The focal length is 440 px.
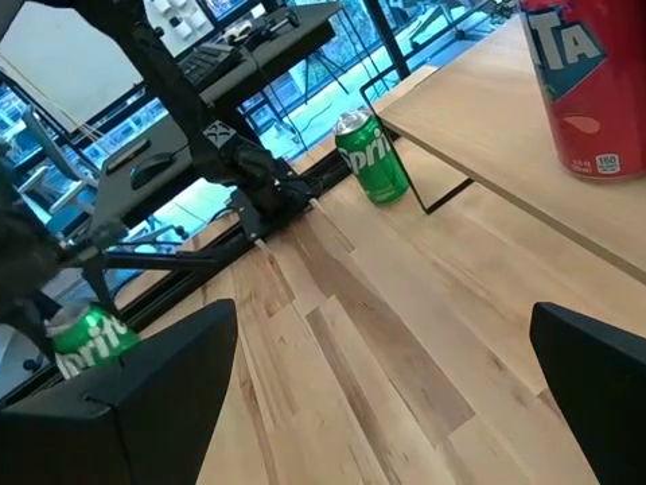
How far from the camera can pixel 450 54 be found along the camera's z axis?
286.4 centimetres

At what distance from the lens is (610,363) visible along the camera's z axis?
75mm

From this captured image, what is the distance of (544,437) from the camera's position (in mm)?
300

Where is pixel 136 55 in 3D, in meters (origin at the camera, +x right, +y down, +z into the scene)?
(-0.234, -0.235, 0.564)

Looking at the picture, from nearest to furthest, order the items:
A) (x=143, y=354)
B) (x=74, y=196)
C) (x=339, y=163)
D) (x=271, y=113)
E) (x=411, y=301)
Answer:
(x=143, y=354)
(x=411, y=301)
(x=339, y=163)
(x=74, y=196)
(x=271, y=113)

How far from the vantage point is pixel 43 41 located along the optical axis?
270.0 cm

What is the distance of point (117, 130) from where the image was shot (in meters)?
3.043

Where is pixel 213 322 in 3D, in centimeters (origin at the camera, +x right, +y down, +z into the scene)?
(-2.2, 1.6, 9.1)

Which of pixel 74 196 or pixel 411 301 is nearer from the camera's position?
pixel 411 301

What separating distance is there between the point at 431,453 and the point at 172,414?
1.034 ft

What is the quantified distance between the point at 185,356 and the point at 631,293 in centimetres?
37.6

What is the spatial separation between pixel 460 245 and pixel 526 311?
118 millimetres

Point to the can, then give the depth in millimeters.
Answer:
(88,337), 482 millimeters

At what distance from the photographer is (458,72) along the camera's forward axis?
434mm

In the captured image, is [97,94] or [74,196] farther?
[97,94]

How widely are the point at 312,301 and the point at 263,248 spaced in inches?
7.04

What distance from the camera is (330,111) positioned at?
322.6cm

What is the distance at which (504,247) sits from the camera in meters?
0.439
